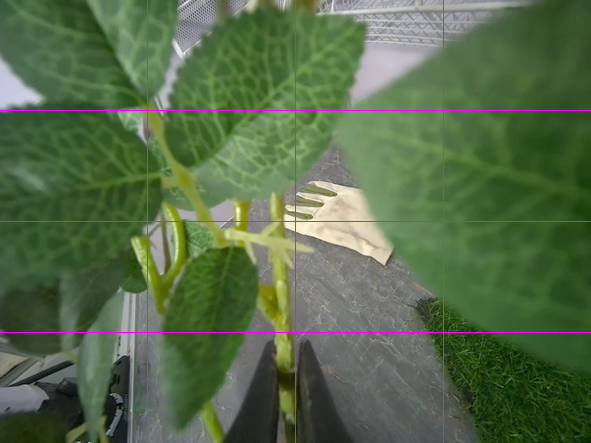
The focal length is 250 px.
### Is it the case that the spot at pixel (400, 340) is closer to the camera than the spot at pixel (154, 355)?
Yep.

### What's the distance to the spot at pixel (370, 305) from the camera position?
Roughly 38.1 cm.

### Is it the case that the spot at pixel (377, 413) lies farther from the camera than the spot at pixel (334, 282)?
Nope.

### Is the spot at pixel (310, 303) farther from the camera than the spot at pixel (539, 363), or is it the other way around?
The spot at pixel (310, 303).

